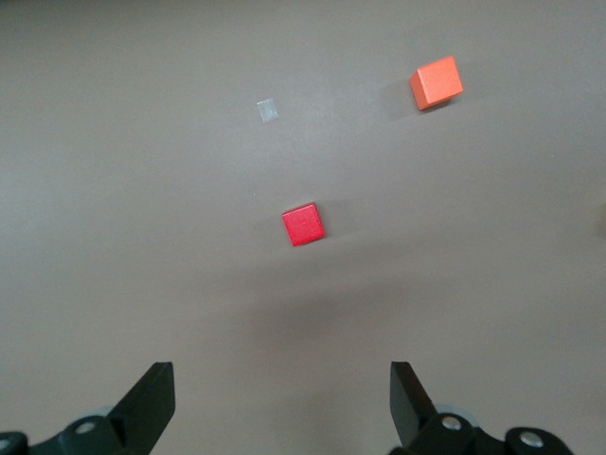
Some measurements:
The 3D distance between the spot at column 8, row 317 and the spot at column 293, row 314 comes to 48cm.
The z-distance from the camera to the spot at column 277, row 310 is 59cm.
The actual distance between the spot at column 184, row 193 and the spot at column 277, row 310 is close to 24cm.
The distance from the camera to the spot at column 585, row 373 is 59cm.
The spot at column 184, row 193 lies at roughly 57cm from the camera.
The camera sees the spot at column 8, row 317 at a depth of 61cm.
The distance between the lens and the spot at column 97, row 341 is 61cm.
